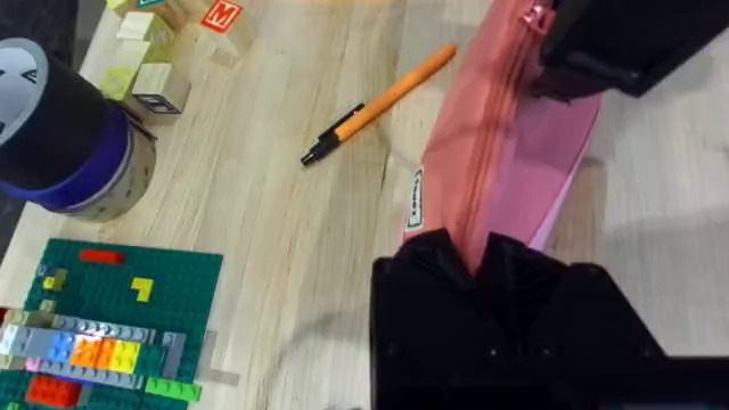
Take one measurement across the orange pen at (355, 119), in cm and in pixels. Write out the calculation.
Real size ≈ 14.4 cm
Endpoints: (301, 160), (456, 46)
Apparent size = √((456 − 301)² + (160 − 46)²) = 192 px
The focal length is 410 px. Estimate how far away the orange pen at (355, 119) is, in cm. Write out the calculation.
Depth = focal length × real size / apparent size = 410 × 14.4 / 192 = 30.8 cm
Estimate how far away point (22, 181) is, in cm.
28.4
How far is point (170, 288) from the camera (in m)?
0.300
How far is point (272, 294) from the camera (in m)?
0.285
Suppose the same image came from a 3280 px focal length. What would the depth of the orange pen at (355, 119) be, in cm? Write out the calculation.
Depth = focal length × real size / apparent size = 3280 × 14.4 / 192 = 246.0 cm
